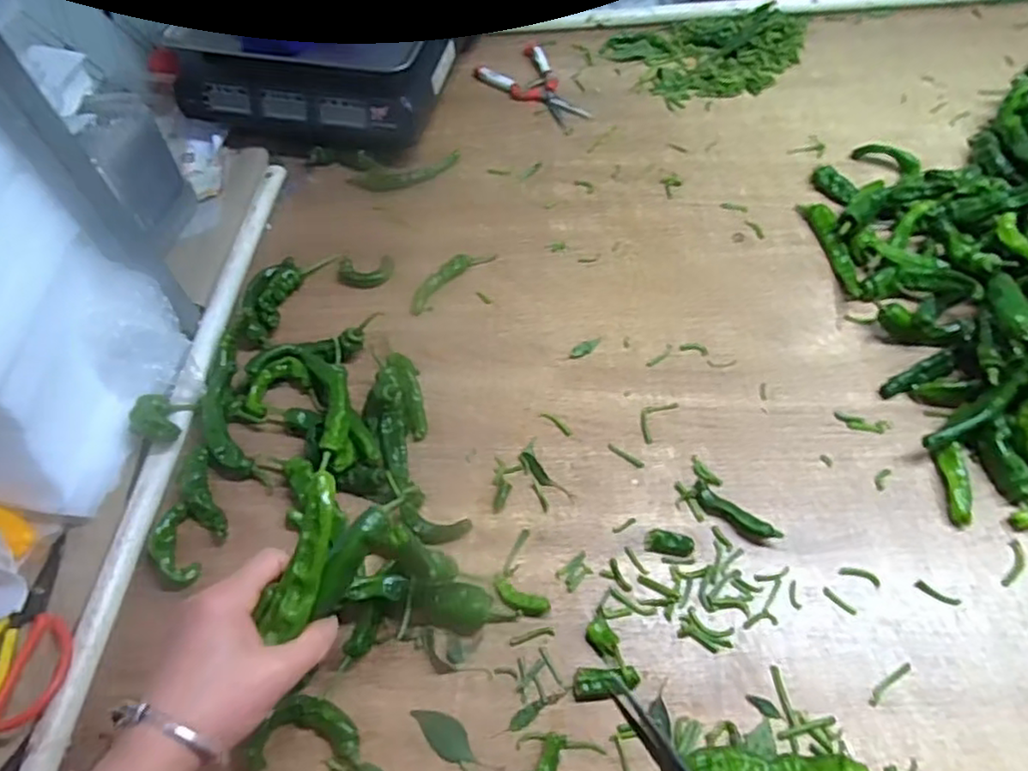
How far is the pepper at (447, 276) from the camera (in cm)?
75.3
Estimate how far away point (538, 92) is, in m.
0.94
